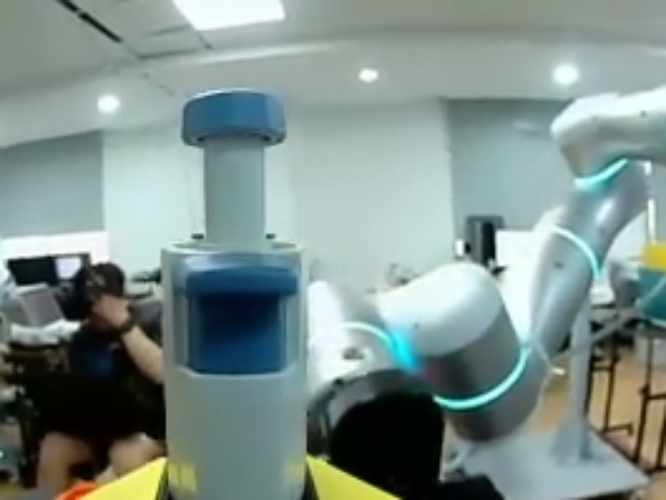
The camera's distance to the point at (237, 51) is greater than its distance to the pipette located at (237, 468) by 3.6 m.
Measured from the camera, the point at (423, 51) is 3.9 m away.
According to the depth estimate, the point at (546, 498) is 1.9 m from the camera.
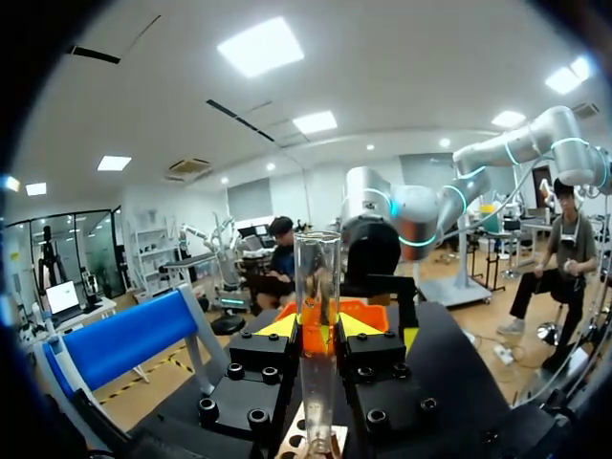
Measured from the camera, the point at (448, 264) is 3.2 m away.
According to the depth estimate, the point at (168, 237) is 3.9 m from the camera.
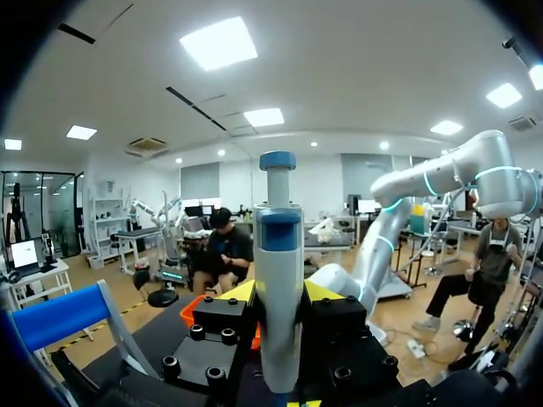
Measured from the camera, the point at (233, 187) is 5.4 m away.
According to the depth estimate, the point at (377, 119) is 2.8 m from the camera.
